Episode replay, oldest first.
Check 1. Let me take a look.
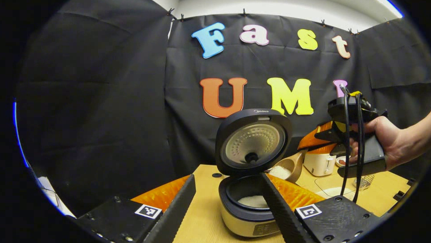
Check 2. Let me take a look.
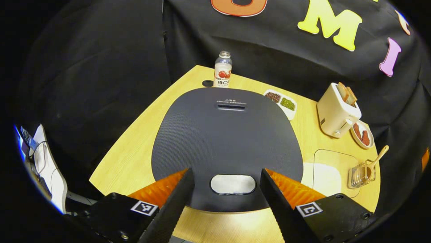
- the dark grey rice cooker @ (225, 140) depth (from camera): 20.1cm
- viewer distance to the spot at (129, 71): 63.2cm
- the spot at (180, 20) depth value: 54.9cm
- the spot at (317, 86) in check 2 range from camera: 60.1cm
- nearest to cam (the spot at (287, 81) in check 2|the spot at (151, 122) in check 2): The spot at (151, 122) in check 2
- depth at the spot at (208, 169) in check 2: 17.2cm
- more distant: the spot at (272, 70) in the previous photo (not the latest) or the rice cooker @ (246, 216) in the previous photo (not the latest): The spot at (272, 70) in the previous photo (not the latest)
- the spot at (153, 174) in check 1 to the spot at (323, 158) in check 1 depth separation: 29.7cm
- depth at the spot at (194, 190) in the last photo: 15.4cm
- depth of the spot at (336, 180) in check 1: 43.5cm
